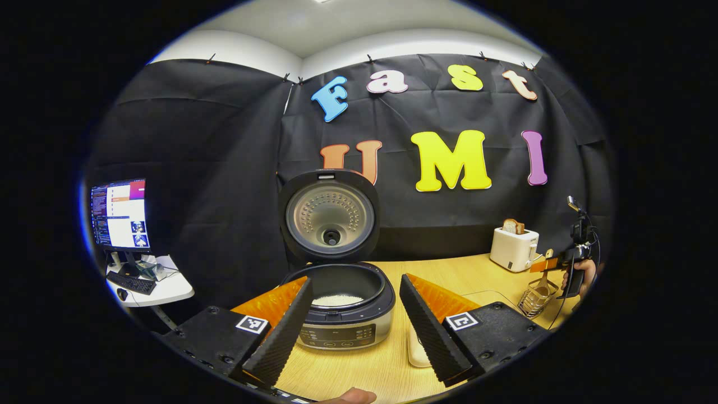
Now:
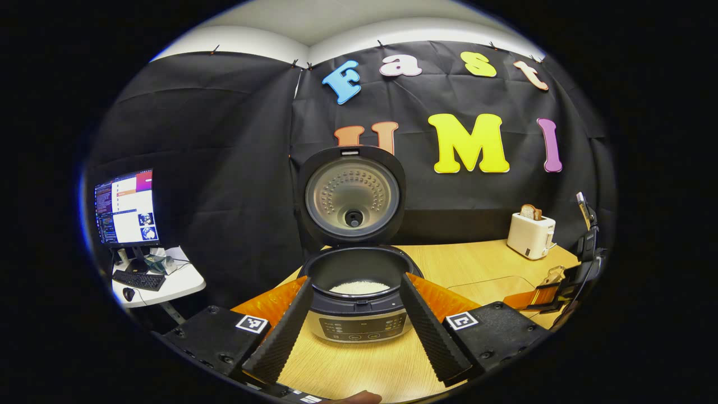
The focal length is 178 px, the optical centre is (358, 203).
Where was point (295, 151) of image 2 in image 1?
[282, 168]
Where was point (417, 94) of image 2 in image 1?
[401, 112]
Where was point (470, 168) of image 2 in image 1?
[451, 186]
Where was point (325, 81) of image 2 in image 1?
[314, 97]
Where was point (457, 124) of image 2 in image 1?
[439, 142]
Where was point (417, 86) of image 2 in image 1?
[402, 104]
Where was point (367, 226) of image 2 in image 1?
[344, 245]
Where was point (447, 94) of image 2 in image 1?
[431, 111]
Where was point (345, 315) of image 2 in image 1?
[321, 324]
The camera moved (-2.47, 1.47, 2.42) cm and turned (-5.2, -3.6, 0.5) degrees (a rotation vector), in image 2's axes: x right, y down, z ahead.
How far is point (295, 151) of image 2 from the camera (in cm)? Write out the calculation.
In image 1: (282, 168)
Lens distortion: too large to triangulate
Depth: about 88.1 cm
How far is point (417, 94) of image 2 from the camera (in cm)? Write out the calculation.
In image 1: (401, 112)
Lens distortion: too large to triangulate
Depth: about 62.8 cm
